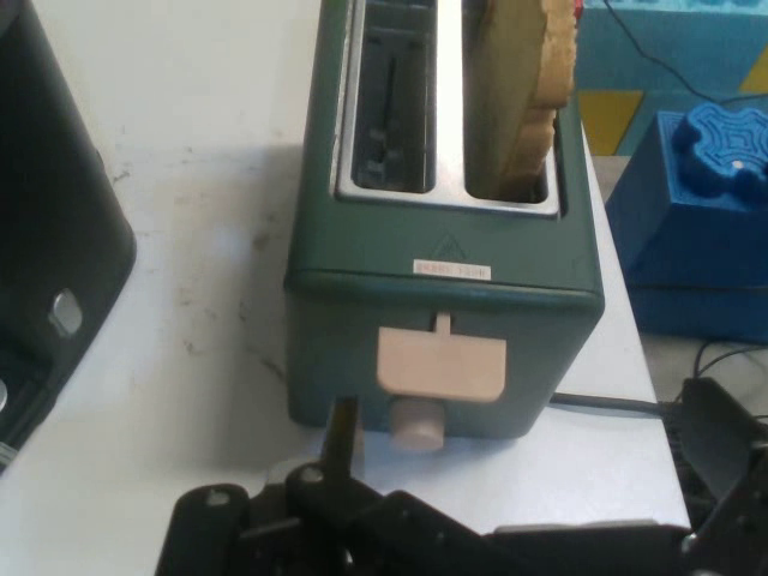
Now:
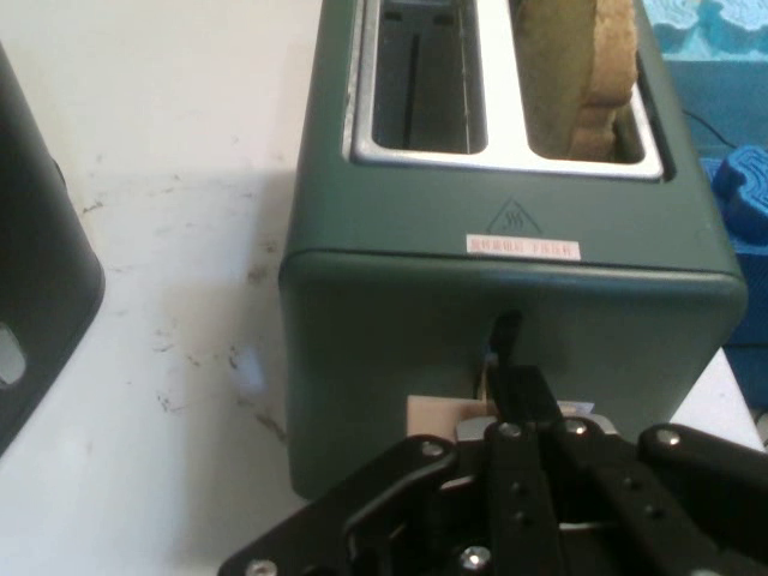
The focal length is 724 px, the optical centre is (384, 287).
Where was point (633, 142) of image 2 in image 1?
[542, 182]
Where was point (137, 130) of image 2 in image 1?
[155, 105]
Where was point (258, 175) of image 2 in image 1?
[260, 150]
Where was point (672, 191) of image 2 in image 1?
[563, 226]
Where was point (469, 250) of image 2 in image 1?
[415, 271]
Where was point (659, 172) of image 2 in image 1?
[555, 210]
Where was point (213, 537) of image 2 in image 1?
[228, 449]
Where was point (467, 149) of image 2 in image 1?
[422, 182]
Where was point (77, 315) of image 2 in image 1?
[118, 275]
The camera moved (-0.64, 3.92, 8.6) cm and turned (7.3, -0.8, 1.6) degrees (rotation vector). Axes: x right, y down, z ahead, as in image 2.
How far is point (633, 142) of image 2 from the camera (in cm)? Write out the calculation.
Match in image 1: (542, 182)
Lens distortion: small
Corrected for the turn = (542, 182) rotated by (-7.3, 0.8, -1.6) degrees = (549, 270)
Parallax in y = 270 − 142 = 128 px
Pixels from centre = 270 − 287 = -17 px
Depth = (focal length × move down − pixels from centre × move ahead) / parallax = (724 × 3.92 − (-17) × 8.6) / 128 = (2838.08 − (-146.2)) / 128 = 2984.28 / 128 = 23.3 cm
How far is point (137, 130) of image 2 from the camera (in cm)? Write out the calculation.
Match in image 1: (155, 105)
Lens distortion: small
Corrected for the turn = (155, 105) rotated by (-7.3, 0.8, -1.6) degrees = (168, 207)
Parallax in y = 207 − 130 = 77 px
Pixels from centre = 207 − 287 = -80 px
Depth = (focal length × move down − pixels from centre × move ahead) / parallax = (724 × 3.92 − (-80) × 8.6) / 77 = (2838.08 − (-688)) / 77 = 3526.08 / 77 = 45.8 cm
